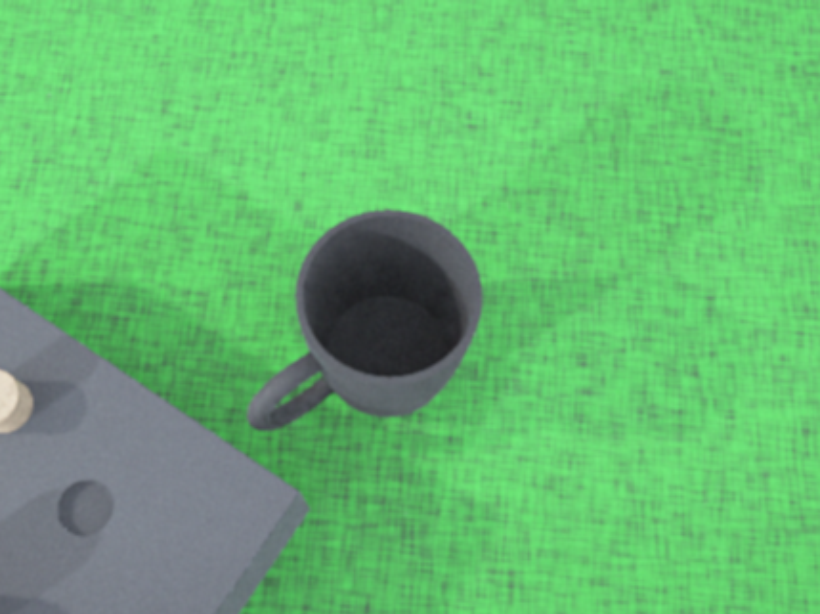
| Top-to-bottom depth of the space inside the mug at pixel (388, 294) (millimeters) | 81 |
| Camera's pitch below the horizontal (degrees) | 70 |
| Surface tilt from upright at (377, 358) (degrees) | 90 |
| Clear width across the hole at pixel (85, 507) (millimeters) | 23 |
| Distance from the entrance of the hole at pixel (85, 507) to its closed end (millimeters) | 4 |
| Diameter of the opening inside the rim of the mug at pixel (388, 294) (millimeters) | 72 |
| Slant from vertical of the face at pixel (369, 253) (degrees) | 3 |
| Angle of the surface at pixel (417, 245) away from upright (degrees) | 2 |
